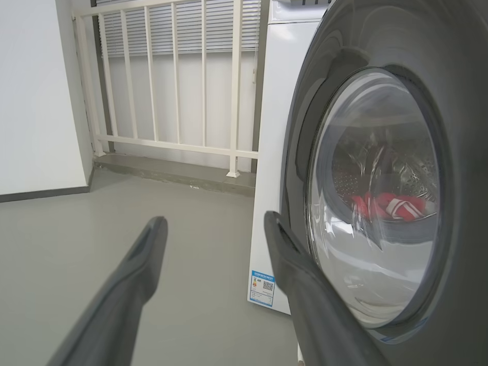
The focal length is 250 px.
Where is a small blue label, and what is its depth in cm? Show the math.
Location: (261, 289)
Edge pixels: (249, 287), (274, 290)
Span in pixels = sqrt((274 - 249)^2 + (290 - 287)^2) = 25 px
True span ≈ 6.5 cm
Depth = focal length * true span / span in pixels = 250 * 6.5 / 25 = 65.0 cm
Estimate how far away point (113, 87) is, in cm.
146.3
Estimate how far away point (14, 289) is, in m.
0.70
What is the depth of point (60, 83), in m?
1.17
